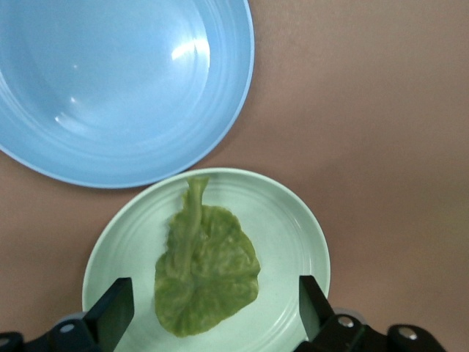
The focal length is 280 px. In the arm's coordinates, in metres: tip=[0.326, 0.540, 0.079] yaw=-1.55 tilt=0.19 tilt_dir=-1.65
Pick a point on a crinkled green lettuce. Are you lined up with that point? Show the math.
Crinkled green lettuce: at (209, 268)
Spot straight below the gripper: (206, 240)
Gap right in the image ≈ 0.002 m
Gap up in the image ≈ -0.022 m
Image right, in the arm's axes = (cos(yaw), sin(yaw)) = (cos(-1.55), sin(-1.55)) = (0.021, -1.000)
Image up, in the arm's axes = (-sin(yaw), cos(yaw)) = (1.000, 0.021)
Move = gap right × image right + gap up × image up = 0.002 × (0.021, -1.000) + (-0.022) × (1.000, 0.021) = (-0.022, -0.002) m
Target = tip + move = (0.326, 0.540) + (-0.022, -0.002) = (0.304, 0.538) m
Length of the move = √((-0.022)² + (-0.002)²) = 0.022 m
Lined up (within 0.02 m)? 0.022 ≥ 0.02, so no
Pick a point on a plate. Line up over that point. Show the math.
Plate: at (283, 231)
Spot straight below the gripper: (206, 240)
Gap right in the image ≈ 0.066 m
Gap up in the image ≈ 0.003 m
Image right, in the arm's axes = (cos(yaw), sin(yaw)) = (cos(-1.55), sin(-1.55)) = (0.021, -1.000)
Image up, in the arm's axes = (-sin(yaw), cos(yaw)) = (1.000, 0.021)
Move = gap right × image right + gap up × image up = 0.066 × (0.021, -1.000) + 0.003 × (1.000, 0.021) = (0.004, -0.066) m
Target = tip + move = (0.326, 0.540) + (0.004, -0.066) = (0.330, 0.474) m
Length of the move = √(0.004² + (-0.066)²) = 0.066 m
Already lined up (within 0.02 m)? 0.066 ≥ 0.02, so no
